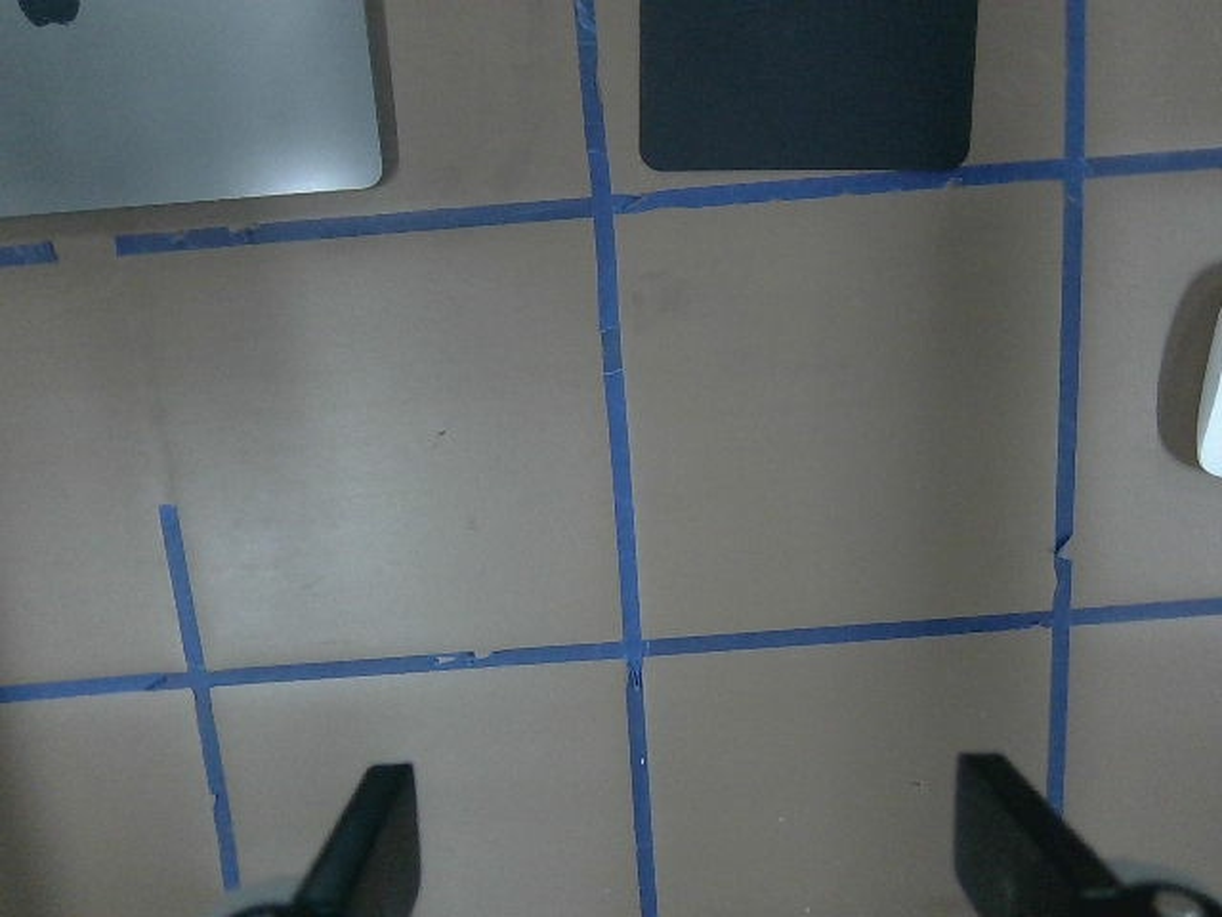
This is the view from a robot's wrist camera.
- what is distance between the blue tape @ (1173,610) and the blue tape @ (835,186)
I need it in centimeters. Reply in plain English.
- I get 30.5 cm.
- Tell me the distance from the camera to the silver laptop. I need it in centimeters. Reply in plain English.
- It's roughly 43.2 cm from the lens.
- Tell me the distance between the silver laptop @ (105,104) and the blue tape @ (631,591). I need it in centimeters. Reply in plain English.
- roughly 36.4 cm
